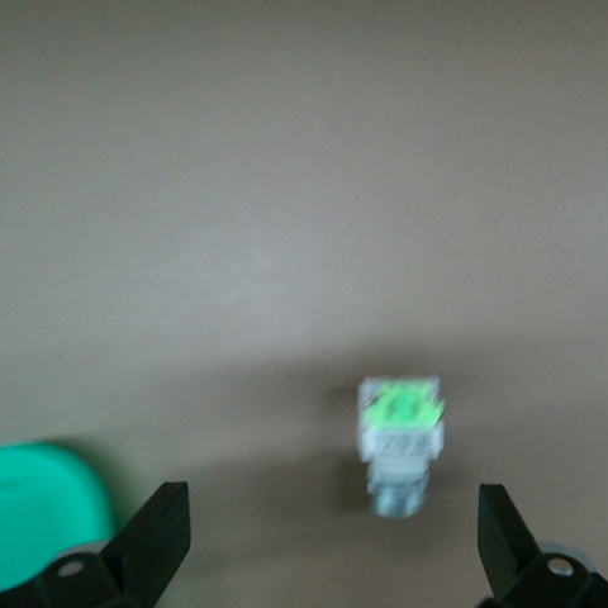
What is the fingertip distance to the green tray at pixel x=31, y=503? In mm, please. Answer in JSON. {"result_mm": 175}
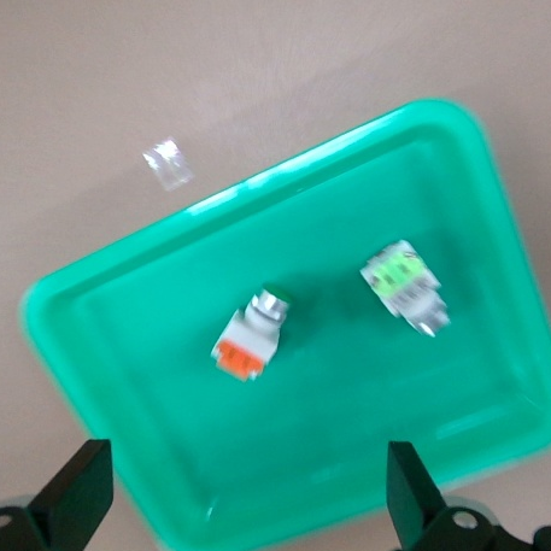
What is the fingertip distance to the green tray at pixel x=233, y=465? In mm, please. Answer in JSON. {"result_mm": 239}
